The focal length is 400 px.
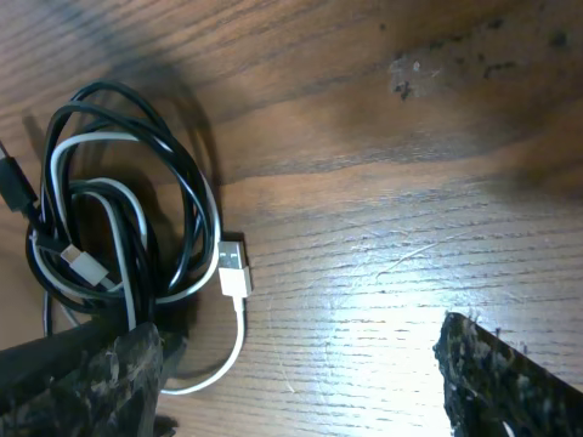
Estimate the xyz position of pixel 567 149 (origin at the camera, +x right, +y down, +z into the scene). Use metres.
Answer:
(0.083, -0.021, 0.118)

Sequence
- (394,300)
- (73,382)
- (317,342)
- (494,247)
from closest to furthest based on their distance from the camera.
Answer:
1. (73,382)
2. (494,247)
3. (394,300)
4. (317,342)

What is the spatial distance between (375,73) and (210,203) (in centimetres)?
8.8

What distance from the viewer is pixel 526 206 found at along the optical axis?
0.126 metres

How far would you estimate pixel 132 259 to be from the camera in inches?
7.35

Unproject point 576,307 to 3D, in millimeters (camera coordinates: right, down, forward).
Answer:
(92, 29, 127)

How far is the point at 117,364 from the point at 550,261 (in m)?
0.129

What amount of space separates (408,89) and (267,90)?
55mm

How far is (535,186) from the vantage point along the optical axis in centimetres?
12.4

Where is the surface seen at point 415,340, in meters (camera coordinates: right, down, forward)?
(0.049, 0.048, 0.154)

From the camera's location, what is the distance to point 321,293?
0.168 meters

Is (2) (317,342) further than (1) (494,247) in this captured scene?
Yes

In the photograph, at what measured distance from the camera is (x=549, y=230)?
0.125 meters

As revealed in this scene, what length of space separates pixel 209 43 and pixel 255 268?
0.099 meters

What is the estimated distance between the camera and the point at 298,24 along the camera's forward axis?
0.476ft

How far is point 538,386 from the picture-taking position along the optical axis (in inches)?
2.58

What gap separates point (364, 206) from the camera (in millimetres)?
150

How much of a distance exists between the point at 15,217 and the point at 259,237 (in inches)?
7.32

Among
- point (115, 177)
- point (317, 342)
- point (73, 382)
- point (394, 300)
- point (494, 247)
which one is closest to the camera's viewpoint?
point (73, 382)

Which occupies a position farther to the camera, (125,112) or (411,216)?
(125,112)

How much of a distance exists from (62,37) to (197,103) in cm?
9.1

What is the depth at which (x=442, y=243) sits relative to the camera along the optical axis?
14.1 centimetres
